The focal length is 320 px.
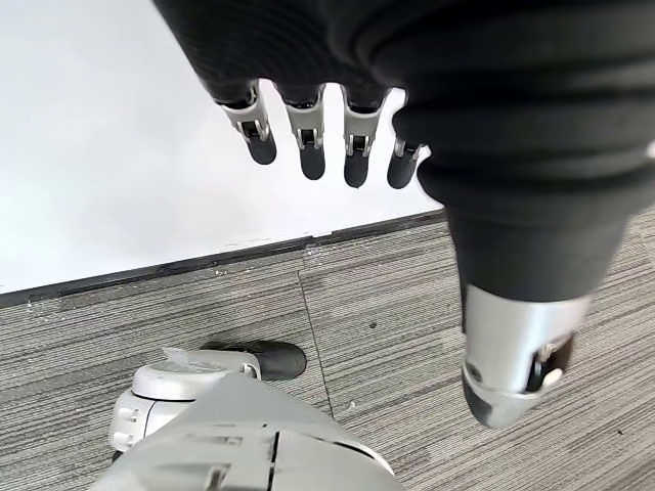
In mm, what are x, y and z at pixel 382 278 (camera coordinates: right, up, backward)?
(97, -34, -642)

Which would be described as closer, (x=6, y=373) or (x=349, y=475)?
(x=349, y=475)

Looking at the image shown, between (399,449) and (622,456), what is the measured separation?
0.524m

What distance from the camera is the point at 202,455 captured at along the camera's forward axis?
0.118m

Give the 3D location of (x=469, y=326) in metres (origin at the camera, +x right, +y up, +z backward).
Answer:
(0.032, -0.015, -0.075)

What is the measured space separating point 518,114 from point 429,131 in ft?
0.046

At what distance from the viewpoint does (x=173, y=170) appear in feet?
1.191

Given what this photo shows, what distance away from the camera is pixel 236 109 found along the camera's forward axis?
133 millimetres

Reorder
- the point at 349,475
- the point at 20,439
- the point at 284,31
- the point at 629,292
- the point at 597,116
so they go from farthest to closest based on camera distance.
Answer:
the point at 629,292 → the point at 20,439 → the point at 349,475 → the point at 284,31 → the point at 597,116

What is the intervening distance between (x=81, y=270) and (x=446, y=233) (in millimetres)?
645

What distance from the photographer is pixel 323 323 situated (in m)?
0.602

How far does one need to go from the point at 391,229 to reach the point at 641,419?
71.8cm

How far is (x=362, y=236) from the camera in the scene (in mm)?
648

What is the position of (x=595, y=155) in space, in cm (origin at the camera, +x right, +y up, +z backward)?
(3.7, 1.5, -4.5)

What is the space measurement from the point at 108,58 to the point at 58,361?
0.453m

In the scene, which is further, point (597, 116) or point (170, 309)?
point (170, 309)

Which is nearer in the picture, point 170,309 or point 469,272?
point 469,272

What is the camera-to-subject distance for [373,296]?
0.632 meters

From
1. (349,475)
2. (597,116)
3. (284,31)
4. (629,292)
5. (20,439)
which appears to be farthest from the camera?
(629,292)

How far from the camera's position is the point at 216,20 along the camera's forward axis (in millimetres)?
65

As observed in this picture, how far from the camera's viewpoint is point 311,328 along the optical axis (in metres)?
0.595

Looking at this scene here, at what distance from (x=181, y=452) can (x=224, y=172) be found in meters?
0.327

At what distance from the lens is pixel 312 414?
17.3 centimetres
